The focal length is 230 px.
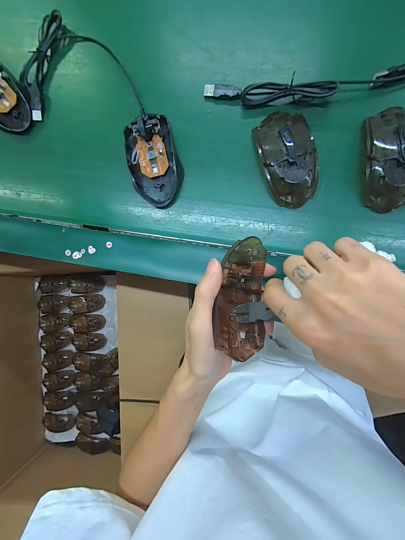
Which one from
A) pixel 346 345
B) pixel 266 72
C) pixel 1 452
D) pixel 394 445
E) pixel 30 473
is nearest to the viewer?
pixel 346 345

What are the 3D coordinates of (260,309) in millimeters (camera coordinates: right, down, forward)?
(54, 37, 217)

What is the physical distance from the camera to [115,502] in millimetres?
262

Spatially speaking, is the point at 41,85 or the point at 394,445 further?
the point at 394,445

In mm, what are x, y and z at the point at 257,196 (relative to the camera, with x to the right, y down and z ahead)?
(68, -89, 285)

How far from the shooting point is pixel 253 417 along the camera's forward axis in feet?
1.257

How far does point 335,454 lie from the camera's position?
0.877ft

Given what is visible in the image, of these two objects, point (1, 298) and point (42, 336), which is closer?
point (1, 298)

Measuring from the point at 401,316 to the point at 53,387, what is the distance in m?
0.932

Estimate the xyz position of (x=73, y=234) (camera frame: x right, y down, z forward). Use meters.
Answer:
(-0.177, -0.048, 0.320)

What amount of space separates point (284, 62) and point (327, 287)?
29.4 centimetres

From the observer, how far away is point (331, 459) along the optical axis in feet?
0.869

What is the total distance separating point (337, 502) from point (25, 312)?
84.8cm

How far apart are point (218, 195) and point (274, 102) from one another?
0.128 meters

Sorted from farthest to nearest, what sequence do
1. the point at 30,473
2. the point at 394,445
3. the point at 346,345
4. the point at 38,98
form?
the point at 394,445 → the point at 30,473 → the point at 38,98 → the point at 346,345

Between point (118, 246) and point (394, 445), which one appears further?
point (394, 445)

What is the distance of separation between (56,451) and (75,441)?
0.406 ft

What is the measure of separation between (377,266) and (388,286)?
0.57 inches

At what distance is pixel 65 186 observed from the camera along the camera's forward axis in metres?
0.325

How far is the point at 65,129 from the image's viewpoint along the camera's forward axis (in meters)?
0.326

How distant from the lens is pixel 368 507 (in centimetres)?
21.5

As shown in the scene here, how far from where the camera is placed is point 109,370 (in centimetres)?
74.0

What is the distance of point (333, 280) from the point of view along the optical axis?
0.531ft
